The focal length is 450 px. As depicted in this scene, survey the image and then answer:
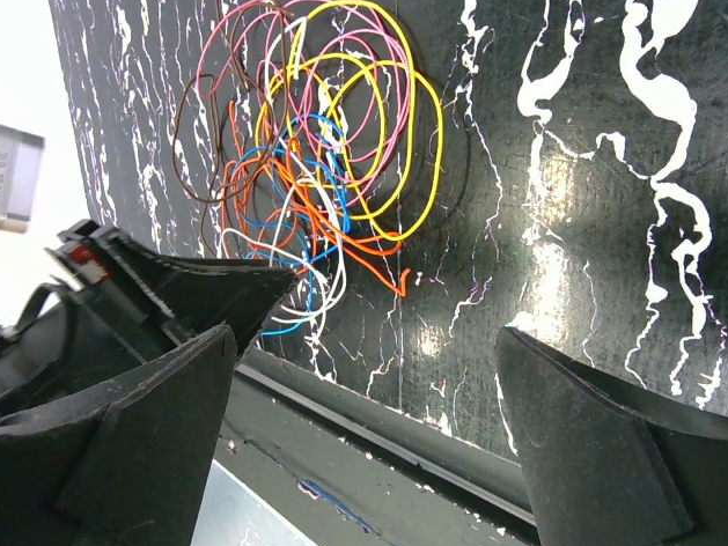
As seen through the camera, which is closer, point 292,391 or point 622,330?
point 622,330

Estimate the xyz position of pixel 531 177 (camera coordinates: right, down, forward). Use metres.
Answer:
(0.072, -0.041, 0.195)

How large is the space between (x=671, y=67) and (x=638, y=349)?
104mm

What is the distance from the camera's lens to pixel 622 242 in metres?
0.17

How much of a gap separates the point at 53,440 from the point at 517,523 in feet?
0.81

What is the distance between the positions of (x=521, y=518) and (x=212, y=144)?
347mm

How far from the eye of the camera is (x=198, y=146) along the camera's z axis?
1.289 feet

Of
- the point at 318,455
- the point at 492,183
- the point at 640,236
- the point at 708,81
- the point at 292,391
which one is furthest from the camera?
the point at 292,391

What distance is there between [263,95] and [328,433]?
24.9cm

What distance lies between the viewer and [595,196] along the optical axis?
0.18 metres

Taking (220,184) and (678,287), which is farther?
(220,184)

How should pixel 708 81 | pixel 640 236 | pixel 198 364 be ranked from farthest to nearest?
1. pixel 640 236
2. pixel 708 81
3. pixel 198 364

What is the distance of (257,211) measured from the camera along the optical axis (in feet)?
1.15

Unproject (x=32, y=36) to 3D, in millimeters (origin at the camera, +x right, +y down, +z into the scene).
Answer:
(-463, -331, 637)

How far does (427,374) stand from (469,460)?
0.06 meters

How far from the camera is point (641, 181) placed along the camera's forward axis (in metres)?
0.17

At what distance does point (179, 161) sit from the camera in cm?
42.3

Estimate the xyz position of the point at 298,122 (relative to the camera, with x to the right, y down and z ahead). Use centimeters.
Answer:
(-4.3, -9.8, 29.4)

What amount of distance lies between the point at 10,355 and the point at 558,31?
274 mm

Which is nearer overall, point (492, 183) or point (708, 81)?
point (708, 81)

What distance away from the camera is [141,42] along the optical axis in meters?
0.43

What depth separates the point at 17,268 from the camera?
0.67 m

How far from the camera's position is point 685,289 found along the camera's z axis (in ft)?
0.53
